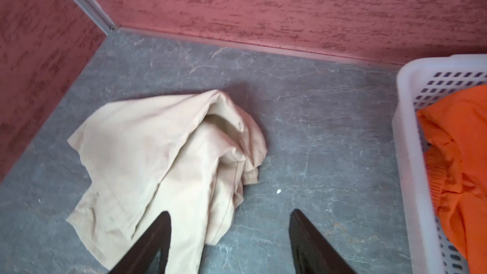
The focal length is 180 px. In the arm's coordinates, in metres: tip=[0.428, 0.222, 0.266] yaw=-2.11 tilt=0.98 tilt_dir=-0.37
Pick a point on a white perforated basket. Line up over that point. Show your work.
White perforated basket: at (429, 78)
Where the gripper would land: (261, 221)
Error right in the picture ≈ 0.253 m
Error up in the picture ≈ 0.163 m
Picture right, in the arm's axes = (cos(yaw), sin(yaw)) = (cos(-2.11), sin(-2.11)) = (-0.513, -0.858)
Picture up, in the arm's axes = (-sin(yaw), cos(yaw)) = (0.858, -0.513)
Move = error right × picture right + error up × picture up = 0.253 × (-0.513, -0.858) + 0.163 × (0.858, -0.513) = (0.010, -0.301) m
Goal = tip + move = (0.428, 0.222) + (0.010, -0.301) = (0.438, -0.079) m
Length of the move = √(0.010² + (-0.301)²) = 0.301 m
Lined up to begin with (within 0.02 m)? 0.301 ≥ 0.02, so no
